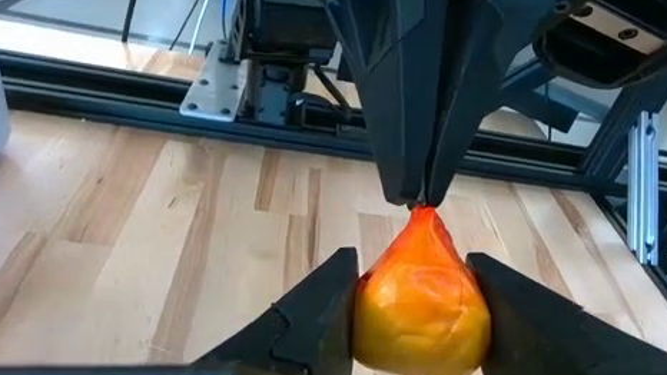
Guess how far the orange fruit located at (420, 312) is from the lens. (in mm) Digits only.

82

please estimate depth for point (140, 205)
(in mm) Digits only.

363

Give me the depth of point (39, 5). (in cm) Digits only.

263.5

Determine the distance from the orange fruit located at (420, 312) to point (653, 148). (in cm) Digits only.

46.9

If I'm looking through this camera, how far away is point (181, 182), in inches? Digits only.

15.4

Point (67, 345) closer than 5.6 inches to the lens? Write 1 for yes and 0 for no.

0

